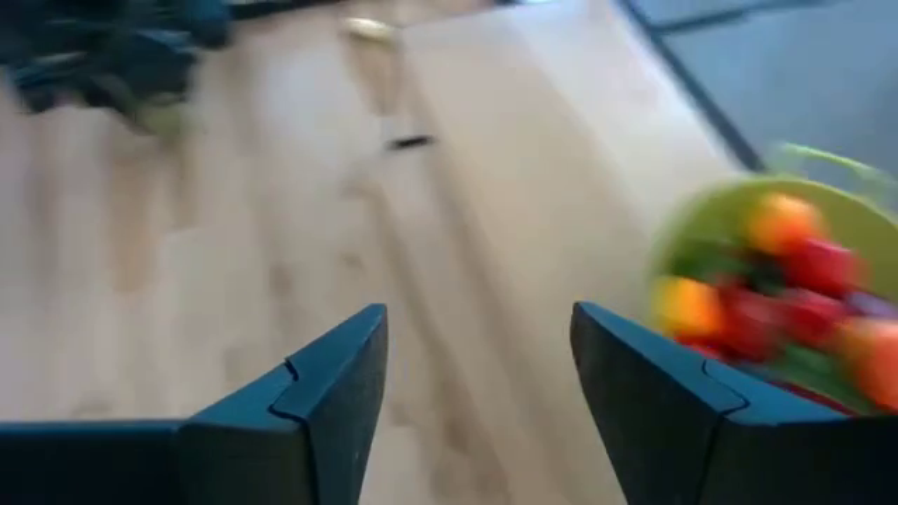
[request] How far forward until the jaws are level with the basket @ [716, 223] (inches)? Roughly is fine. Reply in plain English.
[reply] Measured along the approach axis, the fingertips are short of the basket @ [716, 223] by 5in.
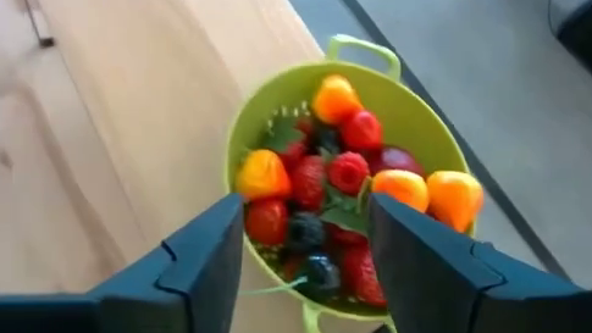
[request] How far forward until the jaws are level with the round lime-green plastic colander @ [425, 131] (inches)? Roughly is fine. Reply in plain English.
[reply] Measured along the approach axis, the fingertips are short of the round lime-green plastic colander @ [425, 131] by 6in.
